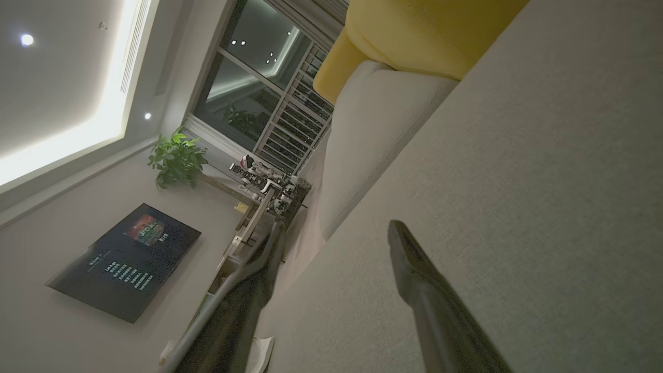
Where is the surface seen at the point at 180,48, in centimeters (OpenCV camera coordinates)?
(-209.0, -219.1, 344.2)

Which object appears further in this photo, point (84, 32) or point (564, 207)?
point (84, 32)

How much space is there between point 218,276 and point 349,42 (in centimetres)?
280.1

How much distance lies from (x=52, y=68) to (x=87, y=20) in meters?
0.530

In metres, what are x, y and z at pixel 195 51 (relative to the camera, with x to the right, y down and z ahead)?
(-1.879, -2.157, 3.447)

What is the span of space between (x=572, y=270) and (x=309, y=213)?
253.5 cm

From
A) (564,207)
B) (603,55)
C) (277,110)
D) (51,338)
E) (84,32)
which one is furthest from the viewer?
(277,110)

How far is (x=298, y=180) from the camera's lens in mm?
3479

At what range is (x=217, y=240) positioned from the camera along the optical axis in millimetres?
3240

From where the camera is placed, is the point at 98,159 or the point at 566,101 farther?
the point at 98,159

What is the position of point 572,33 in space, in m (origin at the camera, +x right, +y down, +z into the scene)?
(0.243, -0.177, 0.244)

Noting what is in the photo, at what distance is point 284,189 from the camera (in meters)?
3.307

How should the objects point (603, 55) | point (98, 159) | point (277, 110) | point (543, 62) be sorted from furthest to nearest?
point (277, 110) > point (98, 159) > point (543, 62) > point (603, 55)

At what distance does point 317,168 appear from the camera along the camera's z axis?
3.729 m

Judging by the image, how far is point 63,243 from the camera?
2234 millimetres

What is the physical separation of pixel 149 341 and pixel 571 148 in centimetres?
282.6

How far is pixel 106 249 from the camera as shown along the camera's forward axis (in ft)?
7.721

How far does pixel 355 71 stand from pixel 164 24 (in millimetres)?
2377

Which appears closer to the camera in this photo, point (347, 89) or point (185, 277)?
point (347, 89)

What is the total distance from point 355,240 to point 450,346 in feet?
1.187

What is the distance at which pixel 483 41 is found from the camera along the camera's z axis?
502mm

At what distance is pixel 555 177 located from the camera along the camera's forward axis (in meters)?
0.188

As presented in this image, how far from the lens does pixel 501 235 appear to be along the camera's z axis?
204mm
